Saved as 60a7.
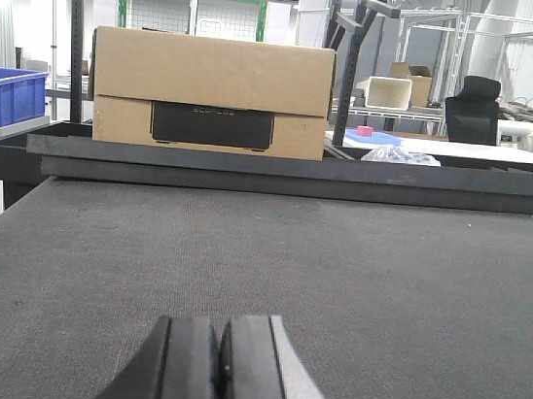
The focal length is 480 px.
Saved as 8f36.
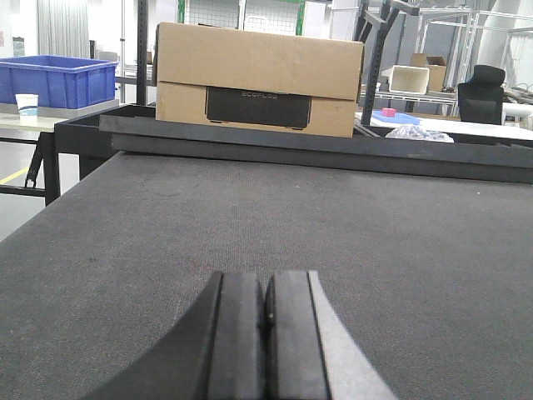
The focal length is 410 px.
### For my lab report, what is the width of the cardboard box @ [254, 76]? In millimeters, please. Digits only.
206

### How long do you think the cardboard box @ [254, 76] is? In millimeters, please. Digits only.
459

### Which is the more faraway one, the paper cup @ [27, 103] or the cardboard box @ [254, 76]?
paper cup

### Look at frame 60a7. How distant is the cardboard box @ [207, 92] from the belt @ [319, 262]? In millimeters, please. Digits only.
438

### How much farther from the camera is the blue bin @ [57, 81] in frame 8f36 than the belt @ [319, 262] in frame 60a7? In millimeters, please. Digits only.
789

